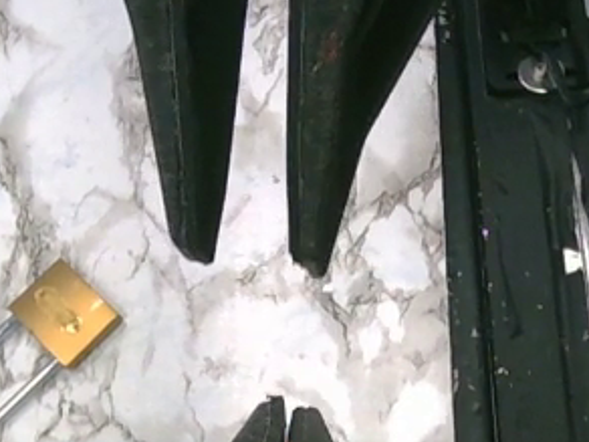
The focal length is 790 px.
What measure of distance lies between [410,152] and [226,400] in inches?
7.81

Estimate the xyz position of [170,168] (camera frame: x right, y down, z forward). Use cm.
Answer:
(-2.0, -0.8, 13.4)

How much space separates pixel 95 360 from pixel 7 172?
0.151 m

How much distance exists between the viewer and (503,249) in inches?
19.20

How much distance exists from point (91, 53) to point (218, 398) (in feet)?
0.880

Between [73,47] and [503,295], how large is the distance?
0.346 m

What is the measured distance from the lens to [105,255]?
0.512 m

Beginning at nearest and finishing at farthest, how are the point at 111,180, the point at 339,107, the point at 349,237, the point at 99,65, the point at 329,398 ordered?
1. the point at 339,107
2. the point at 329,398
3. the point at 349,237
4. the point at 111,180
5. the point at 99,65

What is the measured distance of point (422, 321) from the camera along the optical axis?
472mm

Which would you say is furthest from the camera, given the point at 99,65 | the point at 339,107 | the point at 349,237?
the point at 99,65

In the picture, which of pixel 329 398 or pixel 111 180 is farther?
pixel 111 180

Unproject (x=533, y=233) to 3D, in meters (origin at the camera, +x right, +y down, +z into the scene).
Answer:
(0.149, 0.008, 0.490)

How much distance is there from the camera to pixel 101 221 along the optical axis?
0.523 metres

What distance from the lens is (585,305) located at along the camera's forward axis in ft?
1.529

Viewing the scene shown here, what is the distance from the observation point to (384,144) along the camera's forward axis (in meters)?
0.526

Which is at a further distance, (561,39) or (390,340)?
(561,39)

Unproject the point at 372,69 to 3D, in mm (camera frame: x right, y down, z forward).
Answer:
(14, -27, 148)

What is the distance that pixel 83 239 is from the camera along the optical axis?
0.519m

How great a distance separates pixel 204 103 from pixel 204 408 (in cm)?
35.2

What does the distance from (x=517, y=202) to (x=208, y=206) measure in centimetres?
38.8

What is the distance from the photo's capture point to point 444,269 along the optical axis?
0.485 meters

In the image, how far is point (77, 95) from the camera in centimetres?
56.6

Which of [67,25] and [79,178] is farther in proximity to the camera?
[67,25]
